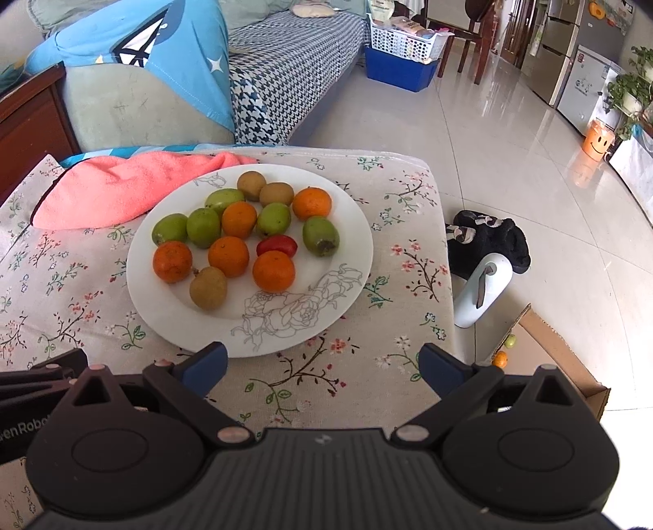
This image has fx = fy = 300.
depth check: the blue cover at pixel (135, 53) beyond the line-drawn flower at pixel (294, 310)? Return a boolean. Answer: true
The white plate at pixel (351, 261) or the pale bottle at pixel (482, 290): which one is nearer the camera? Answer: the white plate
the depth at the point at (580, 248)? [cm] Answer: 76.0 centimeters
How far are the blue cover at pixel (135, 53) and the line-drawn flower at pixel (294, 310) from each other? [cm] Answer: 38.7 centimeters
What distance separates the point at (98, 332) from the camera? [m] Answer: 0.190 meters
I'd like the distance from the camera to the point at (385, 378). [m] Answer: 0.191 meters
